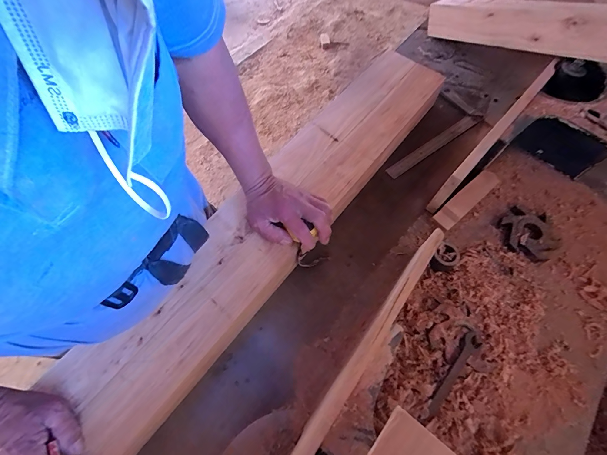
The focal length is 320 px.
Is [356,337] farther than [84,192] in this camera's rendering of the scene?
Yes

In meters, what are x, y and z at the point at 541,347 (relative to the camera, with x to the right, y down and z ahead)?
(0.404, 0.203, 0.544)

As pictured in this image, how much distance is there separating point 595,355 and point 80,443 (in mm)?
787

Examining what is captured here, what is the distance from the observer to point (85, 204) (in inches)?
9.80

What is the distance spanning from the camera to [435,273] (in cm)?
58.3

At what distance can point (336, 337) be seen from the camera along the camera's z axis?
535 millimetres

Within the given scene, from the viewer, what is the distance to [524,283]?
0.590 meters

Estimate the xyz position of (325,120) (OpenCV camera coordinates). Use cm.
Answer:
(4.6, -22.0, 66.3)

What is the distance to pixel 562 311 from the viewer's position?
0.573 metres

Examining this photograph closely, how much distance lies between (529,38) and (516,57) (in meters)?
0.053

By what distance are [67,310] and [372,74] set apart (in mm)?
717

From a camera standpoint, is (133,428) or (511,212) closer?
(133,428)

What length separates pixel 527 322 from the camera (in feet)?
1.825

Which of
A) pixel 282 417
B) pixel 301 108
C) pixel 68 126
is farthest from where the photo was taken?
pixel 301 108

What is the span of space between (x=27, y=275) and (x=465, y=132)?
858mm

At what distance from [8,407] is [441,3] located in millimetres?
1213

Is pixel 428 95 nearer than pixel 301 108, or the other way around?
pixel 428 95

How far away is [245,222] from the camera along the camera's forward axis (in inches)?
21.31

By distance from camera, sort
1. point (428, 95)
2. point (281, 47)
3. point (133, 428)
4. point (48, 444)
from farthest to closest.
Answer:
point (281, 47), point (428, 95), point (133, 428), point (48, 444)

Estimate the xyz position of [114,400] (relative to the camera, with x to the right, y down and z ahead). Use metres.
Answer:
(-0.251, 0.231, 0.426)

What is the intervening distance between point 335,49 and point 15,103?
7.777 feet

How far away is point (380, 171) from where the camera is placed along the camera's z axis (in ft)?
2.294

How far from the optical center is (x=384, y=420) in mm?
425
